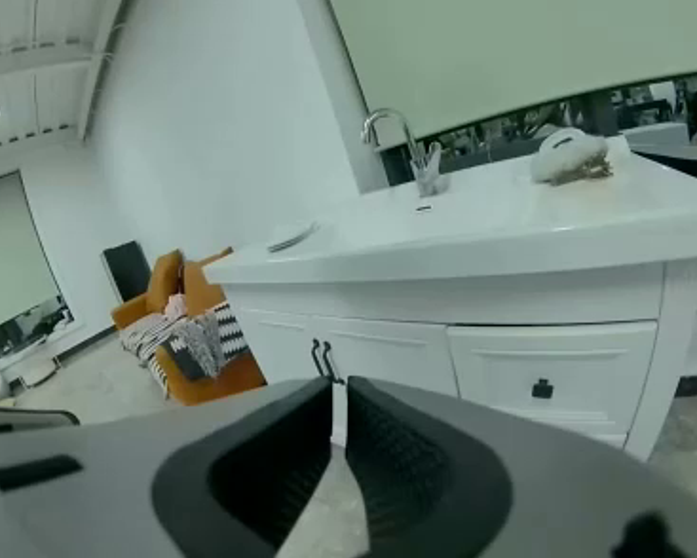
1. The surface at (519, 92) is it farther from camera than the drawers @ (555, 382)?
Yes
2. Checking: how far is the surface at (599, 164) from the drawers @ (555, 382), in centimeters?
43.1 centimetres
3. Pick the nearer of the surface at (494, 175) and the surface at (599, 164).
The surface at (599, 164)
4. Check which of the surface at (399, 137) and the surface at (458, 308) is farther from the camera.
The surface at (399, 137)
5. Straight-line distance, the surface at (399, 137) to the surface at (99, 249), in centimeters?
416.5 centimetres
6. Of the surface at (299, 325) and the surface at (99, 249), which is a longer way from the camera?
The surface at (99, 249)
